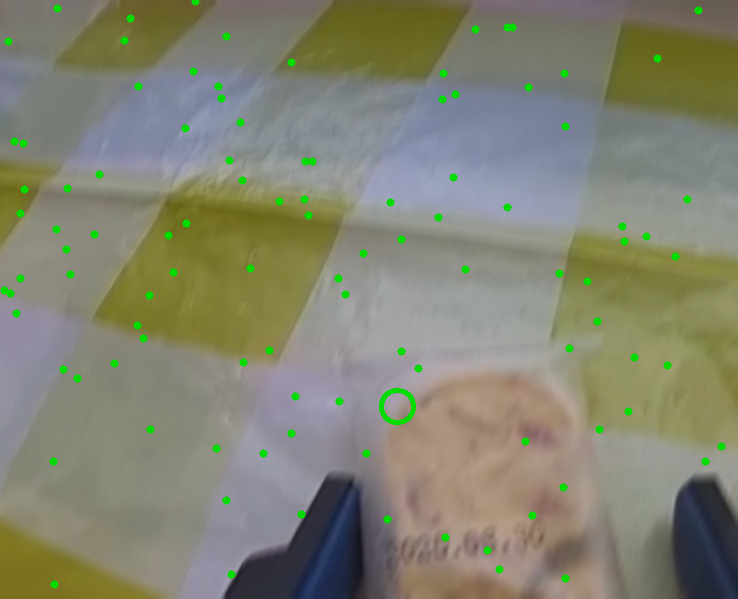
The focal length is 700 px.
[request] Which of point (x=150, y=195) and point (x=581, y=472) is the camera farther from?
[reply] It's point (x=150, y=195).
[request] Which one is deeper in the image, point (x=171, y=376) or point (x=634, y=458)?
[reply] I think point (x=171, y=376).
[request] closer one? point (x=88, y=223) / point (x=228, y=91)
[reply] Point (x=88, y=223), it seems.
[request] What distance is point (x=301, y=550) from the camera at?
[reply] Maybe 9.9 cm.
